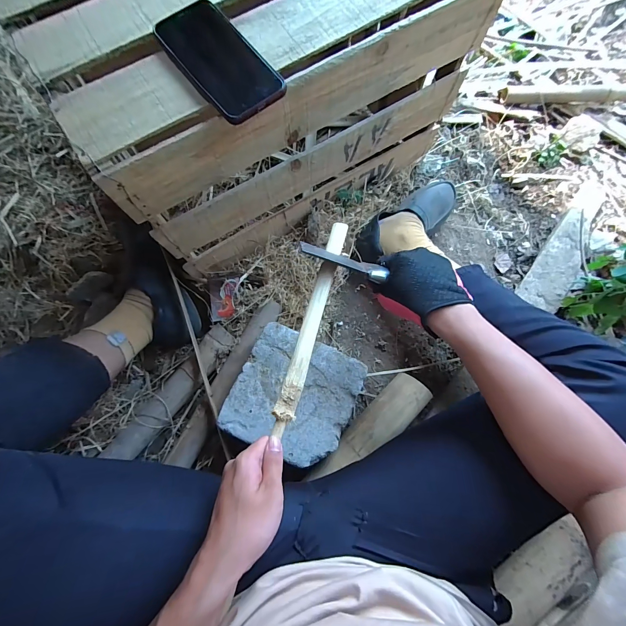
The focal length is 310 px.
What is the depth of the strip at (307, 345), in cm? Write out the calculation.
Endpoints: (343, 223), (275, 437)
Physical size ≈ 28.3 cm
Apparent size = sqrt((343 - 275)^2 + (437 - 223)^2) = 225 px
Depth = focal length * physical size / apparent size = 310 * 28.3 / 225 = 39.0 cm
